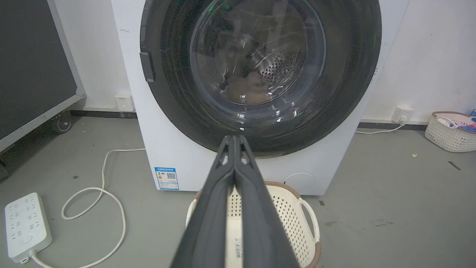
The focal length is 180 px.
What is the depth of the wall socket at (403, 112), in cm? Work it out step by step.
Actual size ≈ 10.9 cm
Edges: (398, 123), (406, 106)
Size in the image = sqrt((406 - 398)^2 + (123 - 106)^2) = 19 px
Distance from the camera = focal length * actual size / size in the image = 180 * 10.9 / 19 = 103.3 cm
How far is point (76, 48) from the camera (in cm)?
90.9
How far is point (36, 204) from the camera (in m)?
0.57
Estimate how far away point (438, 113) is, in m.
1.07
